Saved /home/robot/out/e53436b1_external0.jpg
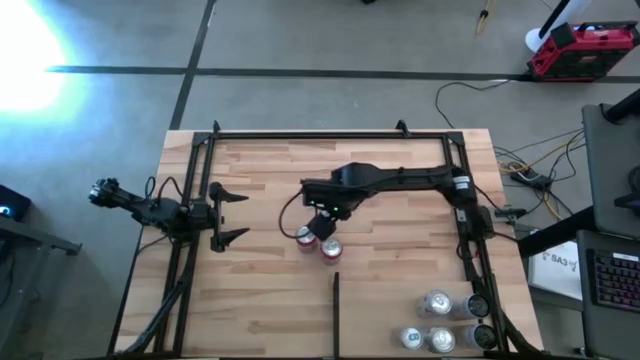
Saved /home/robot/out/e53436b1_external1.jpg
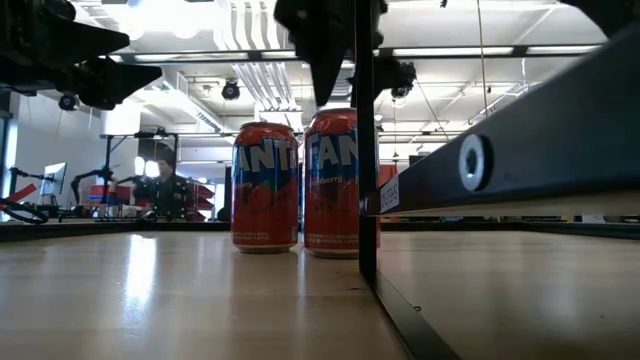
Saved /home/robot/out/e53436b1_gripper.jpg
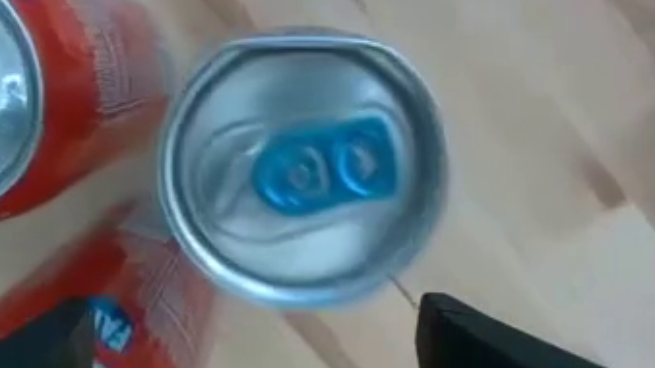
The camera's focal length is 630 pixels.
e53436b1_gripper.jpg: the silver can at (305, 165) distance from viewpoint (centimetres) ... 12
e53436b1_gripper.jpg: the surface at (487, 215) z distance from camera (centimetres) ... 26
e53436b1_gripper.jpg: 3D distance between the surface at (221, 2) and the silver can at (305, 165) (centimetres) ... 15
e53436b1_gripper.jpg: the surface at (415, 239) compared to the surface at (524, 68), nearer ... surface at (415, 239)
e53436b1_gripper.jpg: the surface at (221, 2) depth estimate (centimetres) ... 24
